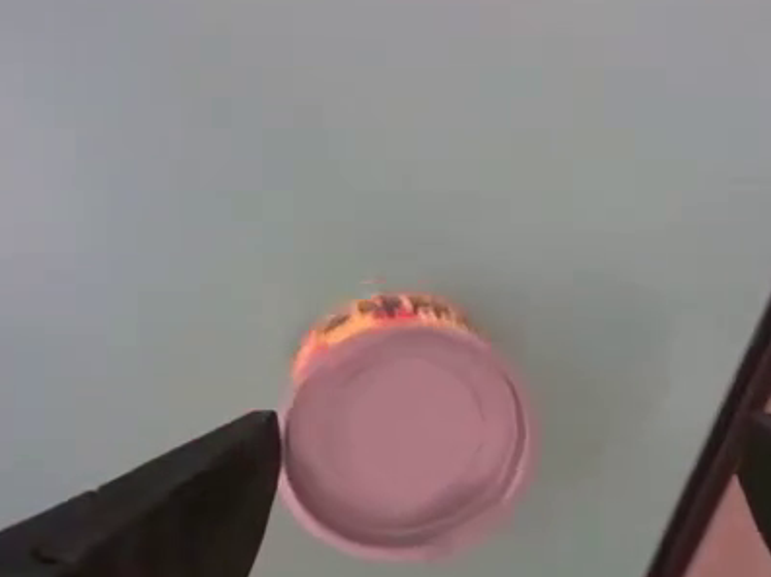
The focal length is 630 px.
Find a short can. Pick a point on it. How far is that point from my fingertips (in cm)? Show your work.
Where the fingertips would meet: at (512, 438), depth ≈ 11.0 cm
Short can: at (406, 445), depth ≈ 15.7 cm
Ahead = object depth - fingertip depth = 15.7 - 11.0 = 4.7 cm
Right of the fingertips ≈ -2.2 cm
Down from the fingertips ≈ 1.0 cm
Distance = sqrt(ahead^2 + right^2 + down^2) = sqrt(4.7^2 + (-2.2)^2 + 1.0^2) = 5.3 cm
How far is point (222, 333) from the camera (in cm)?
16.9
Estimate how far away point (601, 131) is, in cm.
17.5
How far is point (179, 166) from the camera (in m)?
0.155
